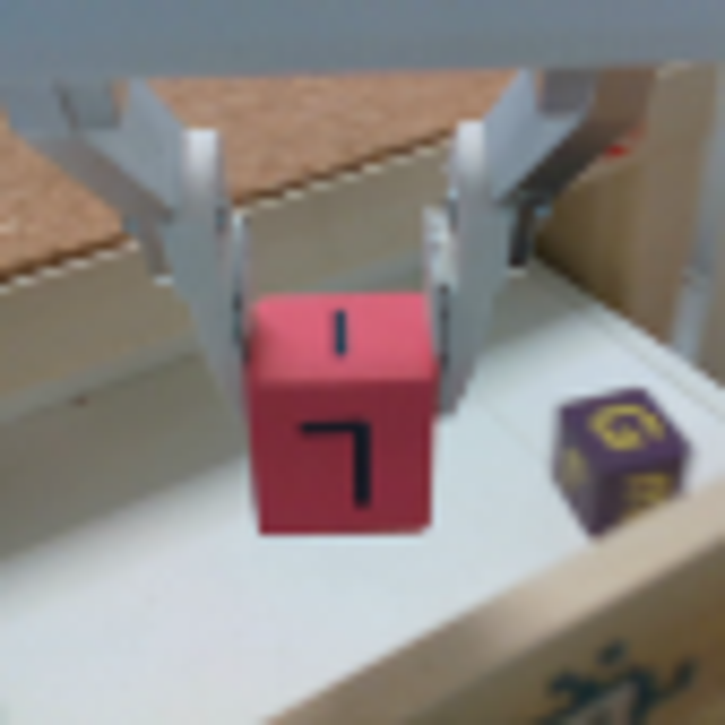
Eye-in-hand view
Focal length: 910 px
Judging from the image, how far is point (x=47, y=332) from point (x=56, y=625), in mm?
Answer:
93mm.
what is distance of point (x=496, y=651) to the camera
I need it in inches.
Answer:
7.8in.
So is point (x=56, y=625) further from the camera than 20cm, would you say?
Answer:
Yes.
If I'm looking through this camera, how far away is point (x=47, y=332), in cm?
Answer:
26.7cm.
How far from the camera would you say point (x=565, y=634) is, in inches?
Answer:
8.1in.
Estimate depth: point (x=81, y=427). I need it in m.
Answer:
0.355m.
